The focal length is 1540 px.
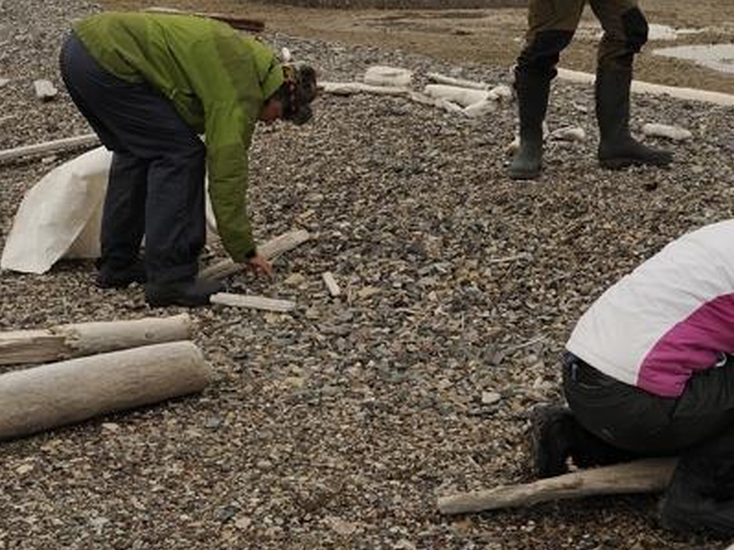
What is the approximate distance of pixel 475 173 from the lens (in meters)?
10.5

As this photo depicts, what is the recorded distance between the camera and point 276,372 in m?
8.10

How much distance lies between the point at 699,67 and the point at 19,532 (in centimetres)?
1414

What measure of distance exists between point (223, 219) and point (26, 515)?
8.07 ft

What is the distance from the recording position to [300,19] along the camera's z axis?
23147 mm

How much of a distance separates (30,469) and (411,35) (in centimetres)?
1516

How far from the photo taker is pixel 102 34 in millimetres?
8566

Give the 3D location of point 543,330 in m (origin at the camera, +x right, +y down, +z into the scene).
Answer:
(0.96, 0.30, 8.36)

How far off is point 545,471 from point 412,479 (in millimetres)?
622

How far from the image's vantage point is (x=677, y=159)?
10632 millimetres

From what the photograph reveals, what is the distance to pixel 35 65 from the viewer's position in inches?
608

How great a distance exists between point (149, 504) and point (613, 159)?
4.84m

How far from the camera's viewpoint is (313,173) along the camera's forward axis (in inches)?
438

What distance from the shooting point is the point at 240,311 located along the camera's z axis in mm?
8872

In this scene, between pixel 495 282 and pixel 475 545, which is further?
pixel 495 282

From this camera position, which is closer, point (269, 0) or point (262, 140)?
point (262, 140)

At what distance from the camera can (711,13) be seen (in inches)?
954

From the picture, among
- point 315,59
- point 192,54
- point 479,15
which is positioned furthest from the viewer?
point 479,15

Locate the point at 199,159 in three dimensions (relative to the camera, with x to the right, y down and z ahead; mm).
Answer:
(-958, -666, 8802)

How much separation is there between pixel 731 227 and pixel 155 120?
385 centimetres

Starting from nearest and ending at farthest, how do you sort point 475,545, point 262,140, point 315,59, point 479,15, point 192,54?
1. point 475,545
2. point 192,54
3. point 262,140
4. point 315,59
5. point 479,15

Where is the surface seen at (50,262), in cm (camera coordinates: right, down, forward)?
(-198, -9, 972)

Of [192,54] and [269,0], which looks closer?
[192,54]
